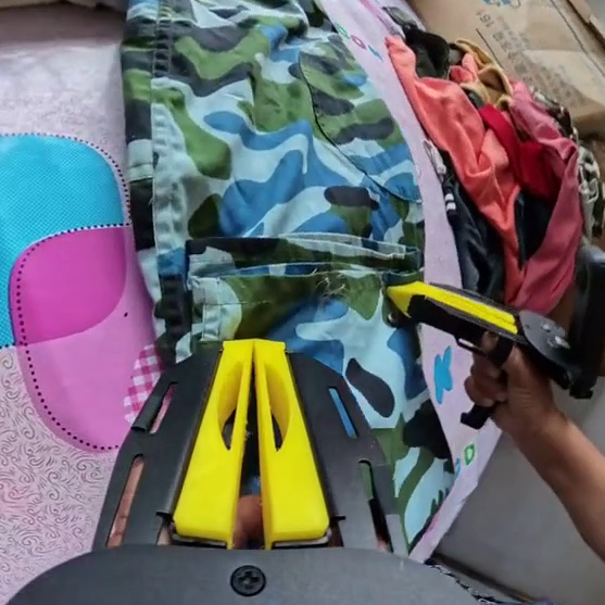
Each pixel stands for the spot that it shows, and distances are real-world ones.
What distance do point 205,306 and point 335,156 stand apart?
0.649 ft

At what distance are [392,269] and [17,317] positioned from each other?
0.305m

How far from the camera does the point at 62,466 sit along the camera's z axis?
0.382 feet

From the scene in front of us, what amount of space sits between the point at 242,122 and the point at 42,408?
0.234 meters

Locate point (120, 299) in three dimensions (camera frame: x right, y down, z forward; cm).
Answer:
(-10.7, -0.5, 16.0)

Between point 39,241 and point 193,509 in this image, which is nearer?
point 193,509

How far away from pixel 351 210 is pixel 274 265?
108 mm

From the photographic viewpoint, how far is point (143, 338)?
0.167 meters

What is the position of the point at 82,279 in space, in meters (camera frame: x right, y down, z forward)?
(-0.124, -0.017, 0.144)

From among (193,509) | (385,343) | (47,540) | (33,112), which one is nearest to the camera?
(193,509)

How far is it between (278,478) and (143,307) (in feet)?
0.471

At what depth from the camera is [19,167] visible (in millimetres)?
123

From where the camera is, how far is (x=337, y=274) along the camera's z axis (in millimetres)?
245

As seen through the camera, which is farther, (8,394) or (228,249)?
(228,249)

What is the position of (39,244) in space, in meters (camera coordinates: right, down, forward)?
(-0.143, -0.039, 0.128)

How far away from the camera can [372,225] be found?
0.286m

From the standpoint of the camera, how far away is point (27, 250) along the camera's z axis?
12.3 centimetres

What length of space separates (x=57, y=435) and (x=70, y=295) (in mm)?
80

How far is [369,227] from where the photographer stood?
283mm

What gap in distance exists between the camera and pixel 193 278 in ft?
0.547

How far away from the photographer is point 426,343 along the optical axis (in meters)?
0.430

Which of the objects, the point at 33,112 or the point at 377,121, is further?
the point at 377,121

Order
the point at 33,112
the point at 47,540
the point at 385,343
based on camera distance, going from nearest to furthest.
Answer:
the point at 47,540 → the point at 33,112 → the point at 385,343
